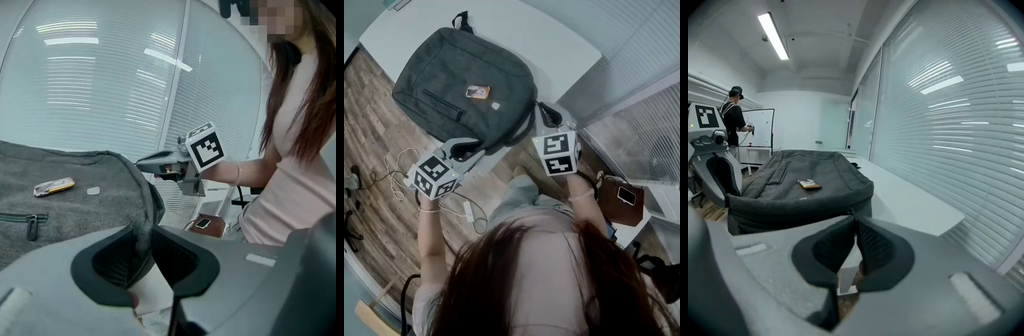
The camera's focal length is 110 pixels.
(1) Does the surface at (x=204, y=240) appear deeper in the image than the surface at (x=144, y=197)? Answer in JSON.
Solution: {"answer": false}
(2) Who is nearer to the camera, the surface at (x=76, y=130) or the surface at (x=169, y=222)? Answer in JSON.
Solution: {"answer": "surface at (x=76, y=130)"}
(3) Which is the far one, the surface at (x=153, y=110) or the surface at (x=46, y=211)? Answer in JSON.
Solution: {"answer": "surface at (x=153, y=110)"}
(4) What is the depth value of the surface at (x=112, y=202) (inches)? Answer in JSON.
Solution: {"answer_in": 5.3}
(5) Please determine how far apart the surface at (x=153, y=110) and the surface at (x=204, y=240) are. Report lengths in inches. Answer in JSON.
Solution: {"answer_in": 25.7}
